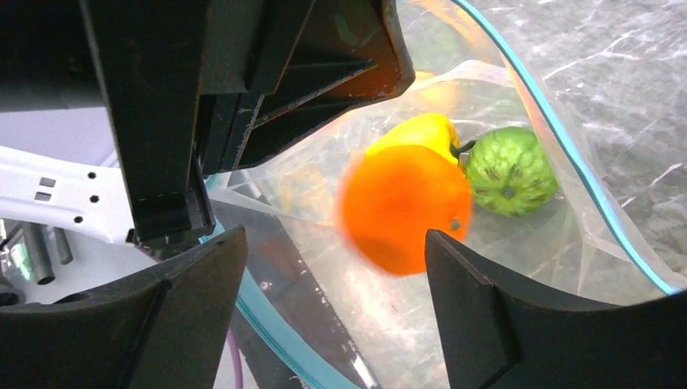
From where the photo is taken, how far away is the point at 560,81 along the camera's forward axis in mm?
329

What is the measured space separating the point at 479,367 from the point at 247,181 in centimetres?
40.7

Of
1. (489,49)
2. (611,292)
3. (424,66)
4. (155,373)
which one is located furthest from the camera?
(424,66)

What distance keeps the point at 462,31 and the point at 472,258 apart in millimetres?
349

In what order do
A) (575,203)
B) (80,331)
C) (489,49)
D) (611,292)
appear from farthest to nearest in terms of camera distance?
(489,49) → (575,203) → (611,292) → (80,331)

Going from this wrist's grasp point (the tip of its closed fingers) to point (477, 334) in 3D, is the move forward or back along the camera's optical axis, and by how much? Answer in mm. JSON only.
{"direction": "back", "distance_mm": 59}

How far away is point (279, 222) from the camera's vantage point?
0.422 meters

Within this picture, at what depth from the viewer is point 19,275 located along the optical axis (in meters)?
0.615

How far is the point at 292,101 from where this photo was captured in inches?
3.64

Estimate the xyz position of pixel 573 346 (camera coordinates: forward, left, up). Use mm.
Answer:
(53, -34, -23)

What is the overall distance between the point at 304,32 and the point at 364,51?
2.3cm

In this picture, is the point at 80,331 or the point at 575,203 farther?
the point at 575,203

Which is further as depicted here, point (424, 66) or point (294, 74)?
point (424, 66)

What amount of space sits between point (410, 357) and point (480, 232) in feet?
0.440

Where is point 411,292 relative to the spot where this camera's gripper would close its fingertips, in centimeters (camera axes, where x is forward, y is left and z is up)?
(19.1, -6.5, -7.7)

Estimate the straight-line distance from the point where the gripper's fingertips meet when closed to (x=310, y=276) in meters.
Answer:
0.252

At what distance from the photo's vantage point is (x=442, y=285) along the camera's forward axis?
122 millimetres

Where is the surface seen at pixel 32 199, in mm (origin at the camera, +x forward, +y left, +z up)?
(246, 225, -5)

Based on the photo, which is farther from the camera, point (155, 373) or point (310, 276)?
point (310, 276)

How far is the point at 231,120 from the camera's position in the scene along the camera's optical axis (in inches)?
2.95

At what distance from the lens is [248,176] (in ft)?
1.501

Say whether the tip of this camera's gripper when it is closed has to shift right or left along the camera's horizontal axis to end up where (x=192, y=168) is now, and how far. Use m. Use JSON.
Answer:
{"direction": "left", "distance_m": 0.030}

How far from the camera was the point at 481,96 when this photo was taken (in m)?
0.357

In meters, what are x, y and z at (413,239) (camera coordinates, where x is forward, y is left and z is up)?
(0.175, -0.032, -0.023)

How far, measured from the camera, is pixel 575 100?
0.320 metres

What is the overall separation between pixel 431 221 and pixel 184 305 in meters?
0.116

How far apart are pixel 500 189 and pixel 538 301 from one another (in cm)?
21.9
